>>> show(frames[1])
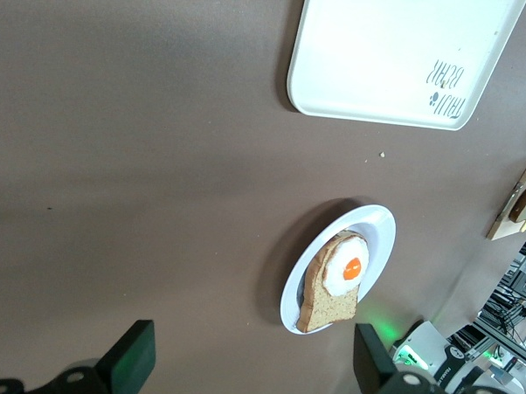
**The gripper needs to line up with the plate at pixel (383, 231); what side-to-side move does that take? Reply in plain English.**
167 millimeters right or so.

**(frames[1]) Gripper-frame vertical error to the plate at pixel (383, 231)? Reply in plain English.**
That's 7 millimeters up, gripper frame.

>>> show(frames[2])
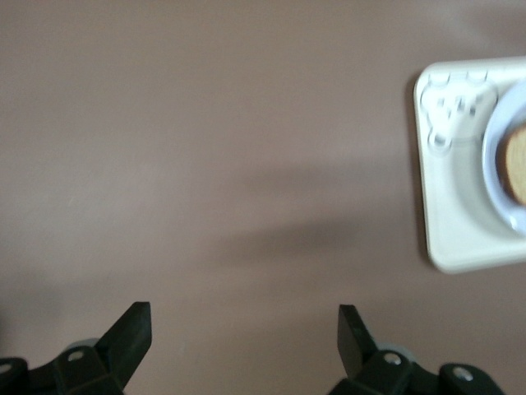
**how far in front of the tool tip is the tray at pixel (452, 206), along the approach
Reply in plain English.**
Approximately 268 millimeters.

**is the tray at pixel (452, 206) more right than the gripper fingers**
yes

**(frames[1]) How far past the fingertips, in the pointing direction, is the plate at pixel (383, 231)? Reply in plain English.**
It's 336 millimeters.

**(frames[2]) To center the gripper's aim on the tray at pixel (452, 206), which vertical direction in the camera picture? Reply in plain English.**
Direction: up.

